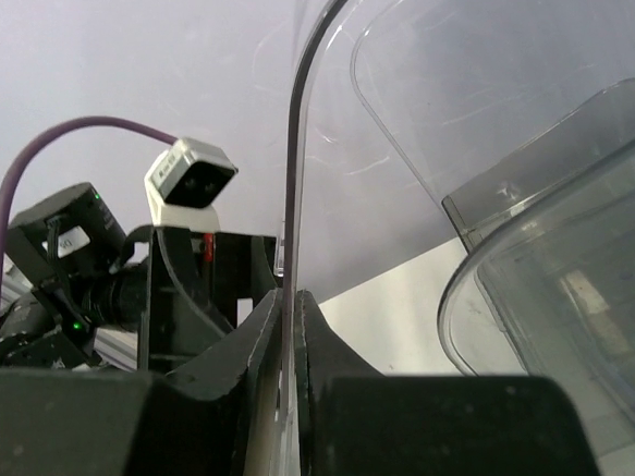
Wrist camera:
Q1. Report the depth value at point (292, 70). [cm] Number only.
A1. 47.7

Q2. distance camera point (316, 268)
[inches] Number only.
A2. 26.5

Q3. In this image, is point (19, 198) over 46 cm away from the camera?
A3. yes

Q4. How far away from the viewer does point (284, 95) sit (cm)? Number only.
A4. 49.4

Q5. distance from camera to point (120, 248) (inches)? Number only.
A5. 12.1

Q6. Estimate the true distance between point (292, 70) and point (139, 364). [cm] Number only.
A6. 35.9

